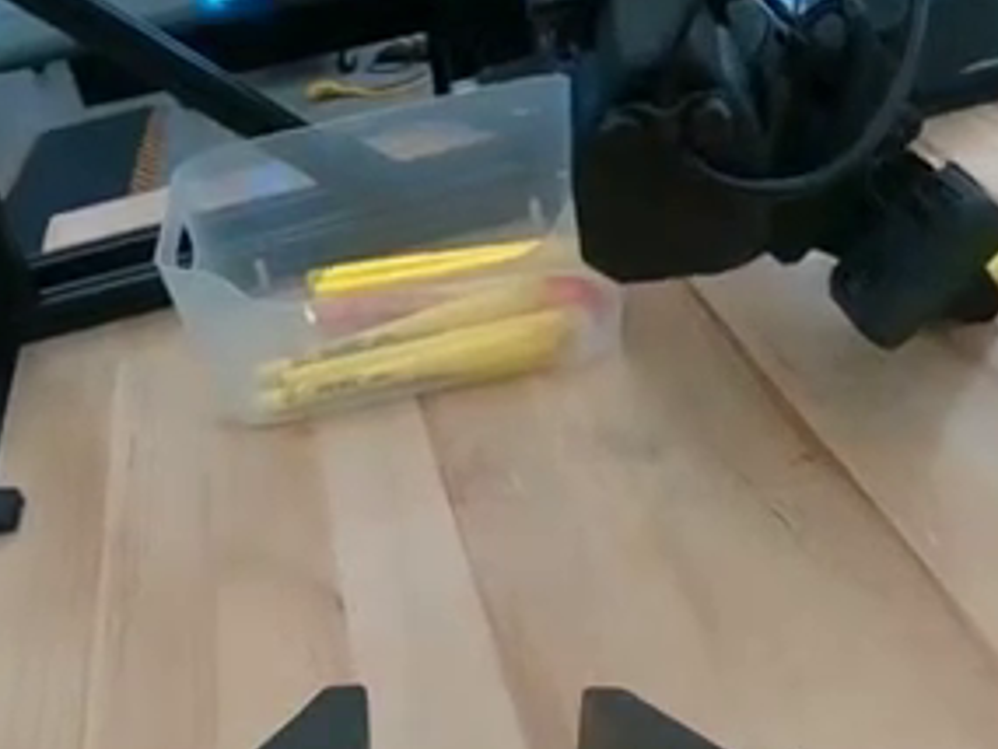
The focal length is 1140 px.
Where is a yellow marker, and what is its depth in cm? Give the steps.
Location: (499, 348)
Endpoints: (261, 404), (568, 333)
Span in the image = √((568 − 261)² + (404 − 333)²) = 315 px
Actual span ≈ 13.6 cm
Distance from the camera = focal length × actual span / span in the image = 1140 × 13.6 / 315 = 49.2 cm
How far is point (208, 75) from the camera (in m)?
0.56
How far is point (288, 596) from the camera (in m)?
0.41
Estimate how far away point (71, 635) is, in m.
0.42
